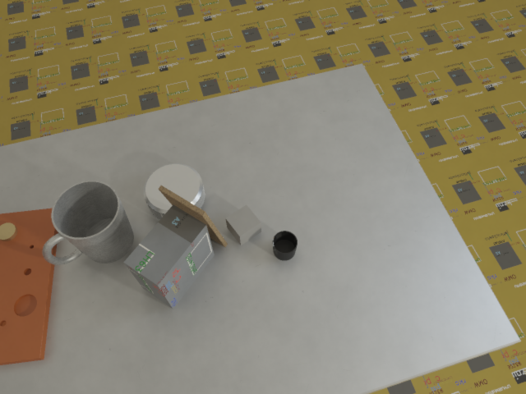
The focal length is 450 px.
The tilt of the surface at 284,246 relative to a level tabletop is 0°.
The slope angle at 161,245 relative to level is 0°.
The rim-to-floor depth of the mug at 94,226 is 90 millimetres.
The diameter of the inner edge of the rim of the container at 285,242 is 31 millimetres.
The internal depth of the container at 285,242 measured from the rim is 24 millimetres.
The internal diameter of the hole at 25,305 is 29 millimetres.
